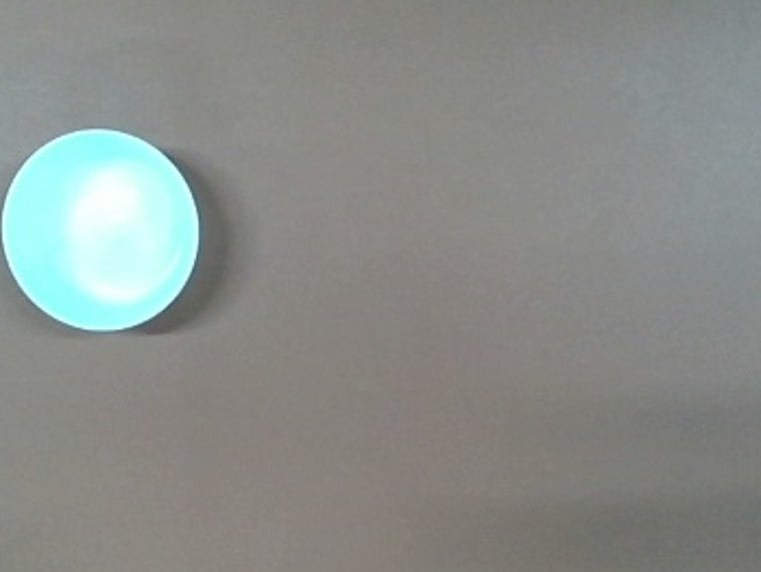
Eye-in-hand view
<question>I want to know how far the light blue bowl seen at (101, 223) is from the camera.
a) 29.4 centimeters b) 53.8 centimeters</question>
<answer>b</answer>
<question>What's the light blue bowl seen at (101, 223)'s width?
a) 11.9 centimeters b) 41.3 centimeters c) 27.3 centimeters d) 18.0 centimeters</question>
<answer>a</answer>
